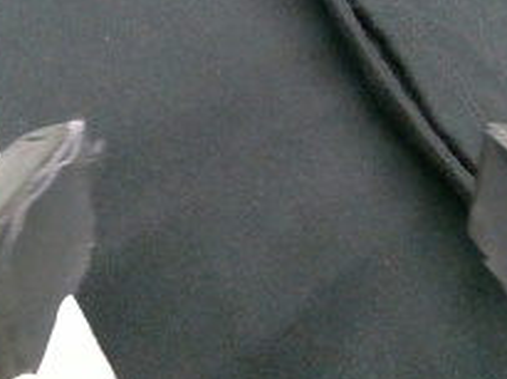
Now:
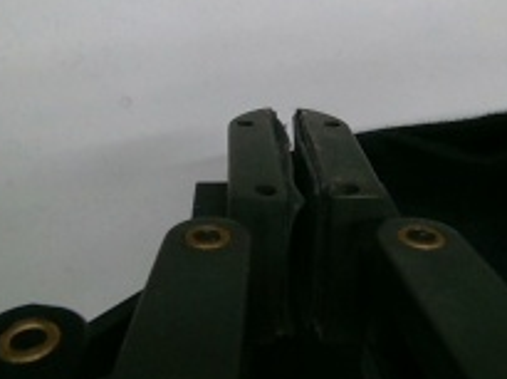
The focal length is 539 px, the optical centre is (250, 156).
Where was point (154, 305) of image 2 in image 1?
on the gripper
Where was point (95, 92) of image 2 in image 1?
out of view
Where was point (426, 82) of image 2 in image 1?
out of view
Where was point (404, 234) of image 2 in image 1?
on the gripper
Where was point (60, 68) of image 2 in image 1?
out of view
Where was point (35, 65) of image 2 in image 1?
out of view
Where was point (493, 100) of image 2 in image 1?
out of view
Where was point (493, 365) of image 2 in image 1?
on the gripper
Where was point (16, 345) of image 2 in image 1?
on the gripper
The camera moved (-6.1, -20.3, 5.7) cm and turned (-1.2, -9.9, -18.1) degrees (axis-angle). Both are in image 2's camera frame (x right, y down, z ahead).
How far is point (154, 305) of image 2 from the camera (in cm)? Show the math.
Match in image 1: it moves with the camera, so can't triangulate
Depth ≈ 6.2 cm
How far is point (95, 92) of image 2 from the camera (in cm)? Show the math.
Match in image 1: out of view, so can't triangulate
Depth ≈ 15.1 cm
